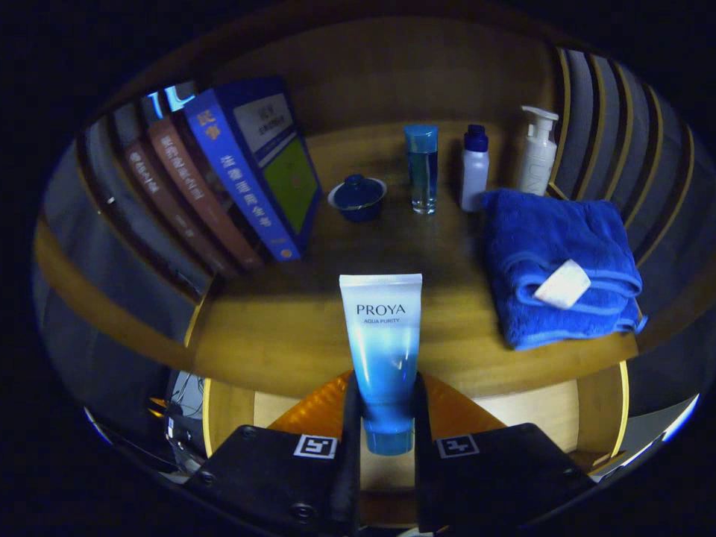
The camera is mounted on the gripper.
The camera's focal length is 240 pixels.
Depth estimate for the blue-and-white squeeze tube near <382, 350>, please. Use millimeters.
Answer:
102 millimeters.
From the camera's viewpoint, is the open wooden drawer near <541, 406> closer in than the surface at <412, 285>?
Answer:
No.
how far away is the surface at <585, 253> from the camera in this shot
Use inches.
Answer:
5.8 inches.
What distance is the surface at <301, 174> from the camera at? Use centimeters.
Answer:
31.7 centimeters.
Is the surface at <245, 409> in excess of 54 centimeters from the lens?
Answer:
No.
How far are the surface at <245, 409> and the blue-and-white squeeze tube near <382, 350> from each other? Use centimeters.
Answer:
30.9 centimeters.
